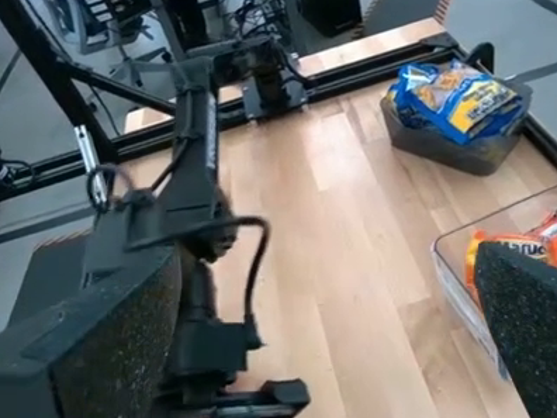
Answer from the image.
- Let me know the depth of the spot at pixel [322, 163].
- Around 30.9 inches.
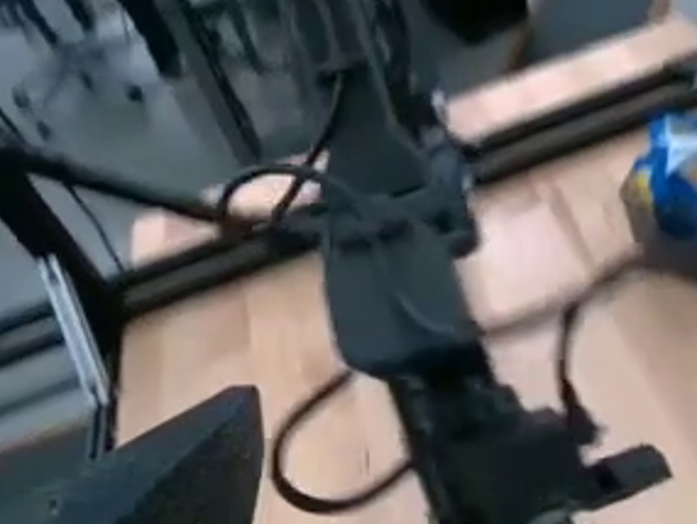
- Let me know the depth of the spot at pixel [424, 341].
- Around 13.0 inches.
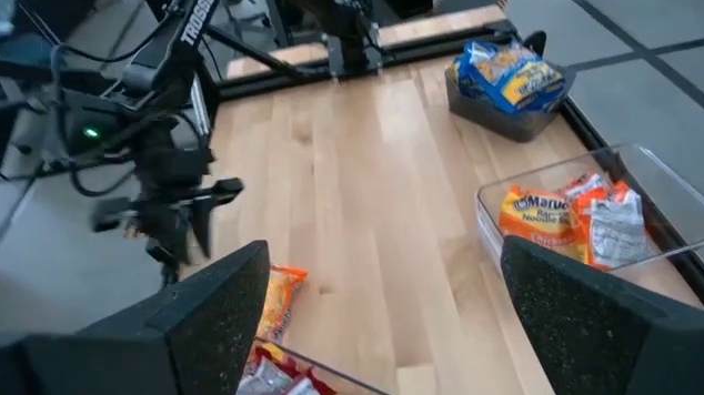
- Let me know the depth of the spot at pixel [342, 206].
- Around 24.6 inches.
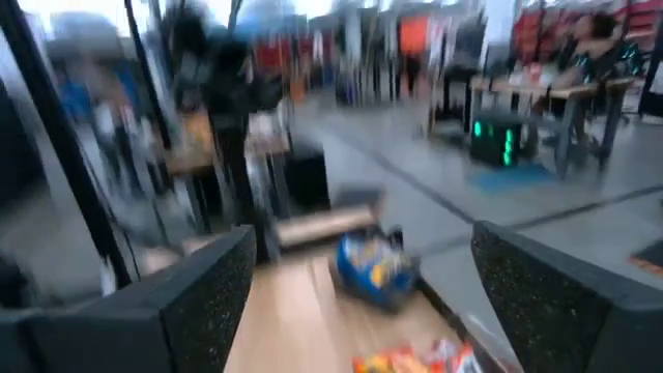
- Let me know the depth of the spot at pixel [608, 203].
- Around 109.3 inches.
